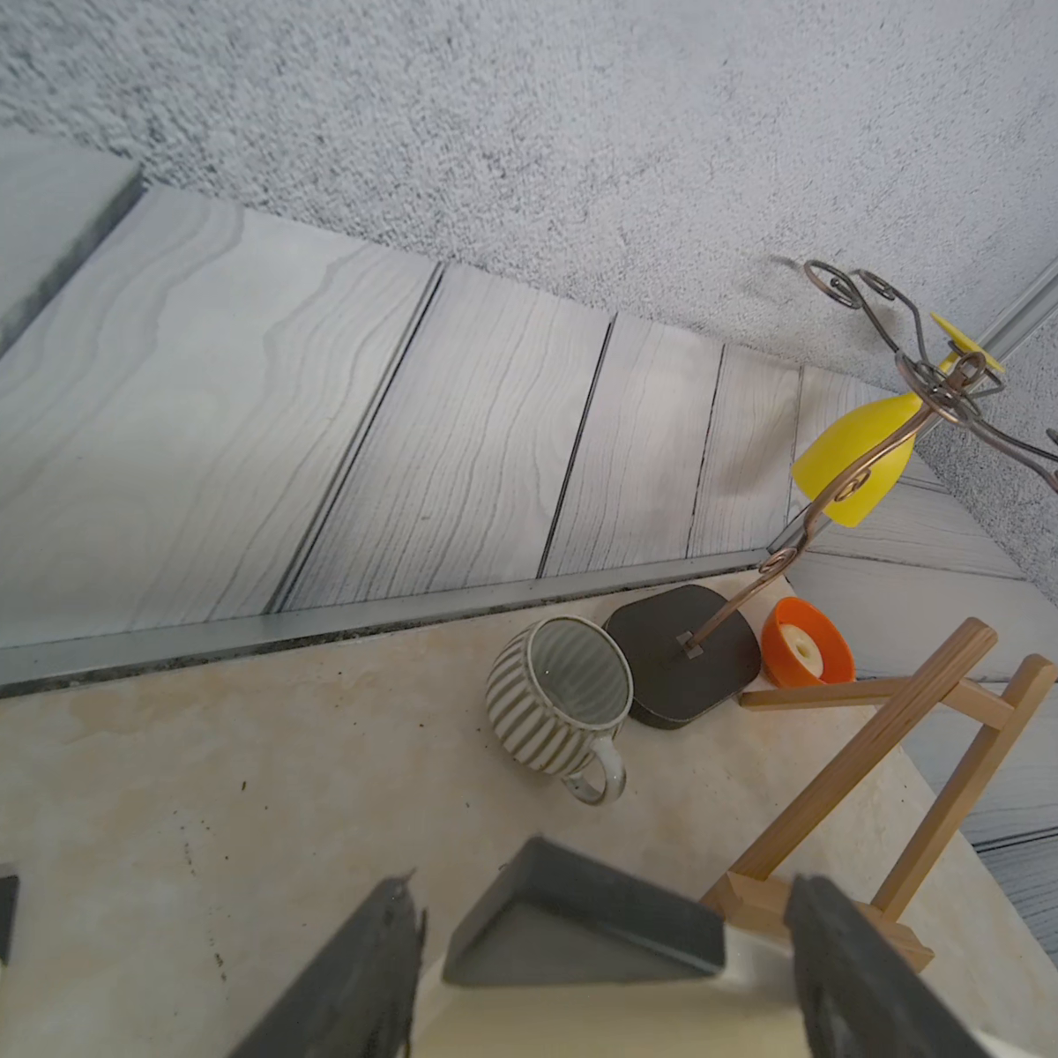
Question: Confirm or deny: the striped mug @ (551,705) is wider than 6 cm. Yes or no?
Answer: yes

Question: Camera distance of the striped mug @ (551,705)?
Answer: approximately 38.1 cm

